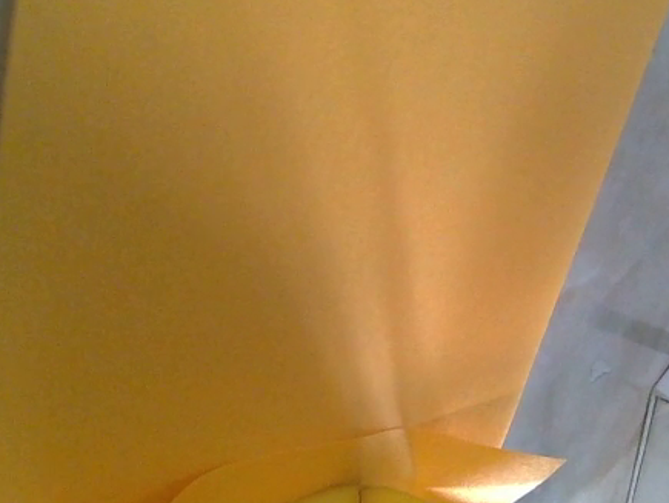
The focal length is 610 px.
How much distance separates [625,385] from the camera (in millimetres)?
180

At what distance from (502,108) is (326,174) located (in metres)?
0.033

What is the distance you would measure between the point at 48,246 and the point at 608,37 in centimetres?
9.3

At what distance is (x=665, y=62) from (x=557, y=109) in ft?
0.138

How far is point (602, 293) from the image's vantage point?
0.457 ft

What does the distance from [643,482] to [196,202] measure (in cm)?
23.7

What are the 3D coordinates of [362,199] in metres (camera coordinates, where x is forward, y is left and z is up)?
(0.072, -0.003, 0.006)

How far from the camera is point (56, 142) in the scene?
0.047 m

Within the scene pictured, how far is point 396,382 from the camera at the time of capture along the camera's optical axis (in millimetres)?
89

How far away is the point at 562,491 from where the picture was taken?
171 mm

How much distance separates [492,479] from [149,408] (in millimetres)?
70

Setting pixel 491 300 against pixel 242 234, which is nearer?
pixel 242 234

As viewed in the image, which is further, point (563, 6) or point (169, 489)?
point (563, 6)

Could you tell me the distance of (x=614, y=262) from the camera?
0.138 metres

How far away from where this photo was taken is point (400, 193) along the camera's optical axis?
7.7 cm

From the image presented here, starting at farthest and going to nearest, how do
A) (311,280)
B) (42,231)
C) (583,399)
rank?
1. (583,399)
2. (311,280)
3. (42,231)

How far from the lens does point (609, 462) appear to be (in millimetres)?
199

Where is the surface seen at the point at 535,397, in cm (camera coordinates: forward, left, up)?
(13.2, -4.5, -3.3)

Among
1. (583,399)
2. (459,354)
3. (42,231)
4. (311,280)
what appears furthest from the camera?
(583,399)

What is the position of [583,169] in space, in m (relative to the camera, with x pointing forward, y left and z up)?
(0.110, -0.046, 0.015)

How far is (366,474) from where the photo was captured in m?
0.090

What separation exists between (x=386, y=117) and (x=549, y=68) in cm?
3.5

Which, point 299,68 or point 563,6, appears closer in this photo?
point 299,68
